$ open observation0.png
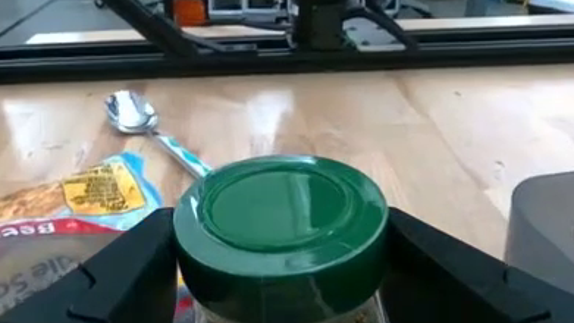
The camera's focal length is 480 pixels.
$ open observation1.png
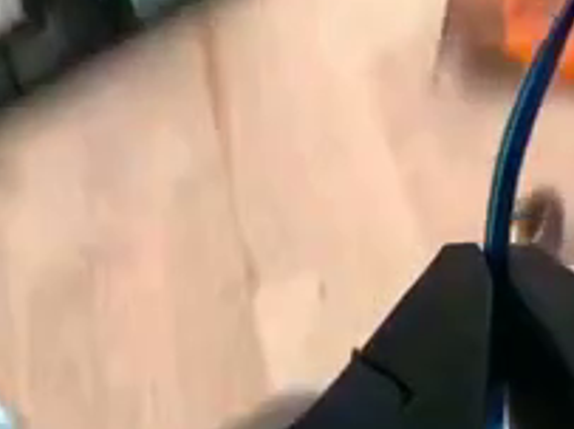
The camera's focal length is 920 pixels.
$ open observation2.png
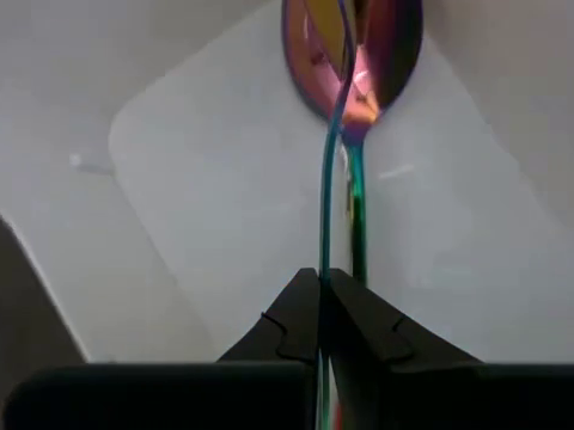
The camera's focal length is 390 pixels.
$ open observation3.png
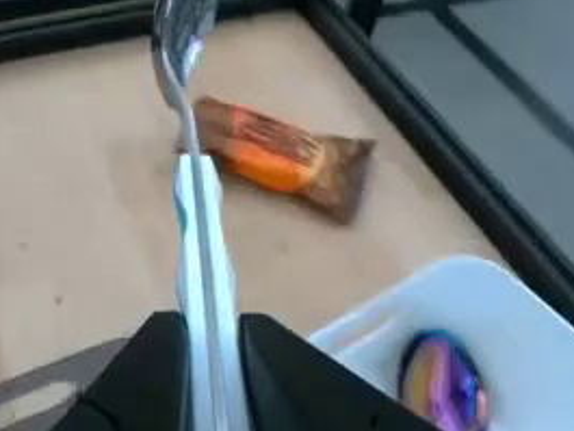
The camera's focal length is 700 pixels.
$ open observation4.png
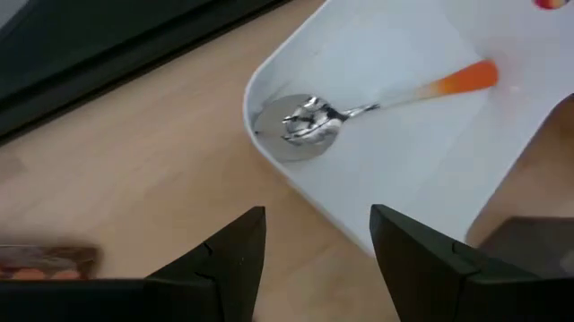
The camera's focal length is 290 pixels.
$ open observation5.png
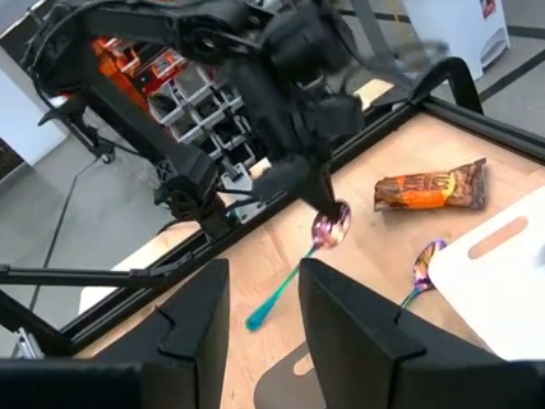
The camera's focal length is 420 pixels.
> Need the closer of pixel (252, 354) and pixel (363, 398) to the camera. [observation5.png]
Pixel (363, 398) is nearer.
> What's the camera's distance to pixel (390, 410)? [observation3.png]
That's 7.6 centimetres.
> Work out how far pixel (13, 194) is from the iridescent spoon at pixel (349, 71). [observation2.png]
About 14.1 centimetres apart.
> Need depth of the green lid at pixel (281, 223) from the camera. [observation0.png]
9.2 centimetres or so.
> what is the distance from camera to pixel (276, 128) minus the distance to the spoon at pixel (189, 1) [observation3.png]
30.8 centimetres farther.
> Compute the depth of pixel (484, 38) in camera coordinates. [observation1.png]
The depth is 42.4 centimetres.
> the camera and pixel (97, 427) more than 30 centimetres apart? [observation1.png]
Yes.
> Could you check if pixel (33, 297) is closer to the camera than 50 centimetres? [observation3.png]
Yes.
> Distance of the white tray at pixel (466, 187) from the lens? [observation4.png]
It's 21.3 centimetres away.
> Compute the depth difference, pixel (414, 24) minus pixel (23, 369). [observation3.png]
The gap is 186.7 centimetres.
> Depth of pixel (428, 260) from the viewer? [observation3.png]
44.4 centimetres, roughly.
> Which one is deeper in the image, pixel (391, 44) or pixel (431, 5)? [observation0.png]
Pixel (431, 5) is the more distant one.
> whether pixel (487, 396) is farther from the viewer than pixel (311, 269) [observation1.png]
No.
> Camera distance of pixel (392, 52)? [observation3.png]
Approximately 209.1 centimetres.
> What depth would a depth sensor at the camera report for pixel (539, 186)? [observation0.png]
Approximately 17.0 centimetres.
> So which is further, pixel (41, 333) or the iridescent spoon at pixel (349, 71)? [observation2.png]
pixel (41, 333)
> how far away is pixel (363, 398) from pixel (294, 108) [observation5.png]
About 39.3 centimetres, straight-line.
